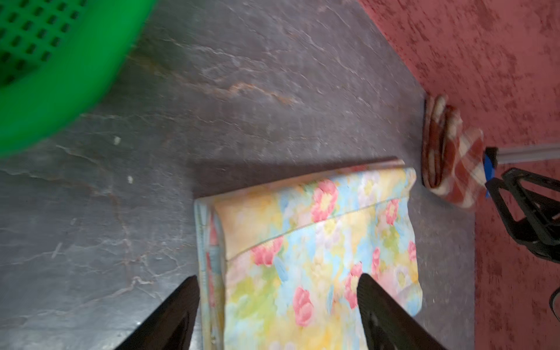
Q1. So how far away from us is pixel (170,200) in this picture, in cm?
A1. 17 cm

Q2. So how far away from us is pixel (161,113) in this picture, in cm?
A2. 17 cm

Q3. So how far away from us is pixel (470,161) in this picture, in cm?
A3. 50 cm

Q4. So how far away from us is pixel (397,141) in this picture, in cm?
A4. 39 cm

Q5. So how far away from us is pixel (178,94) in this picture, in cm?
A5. 18 cm

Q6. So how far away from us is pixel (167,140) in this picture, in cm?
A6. 17 cm

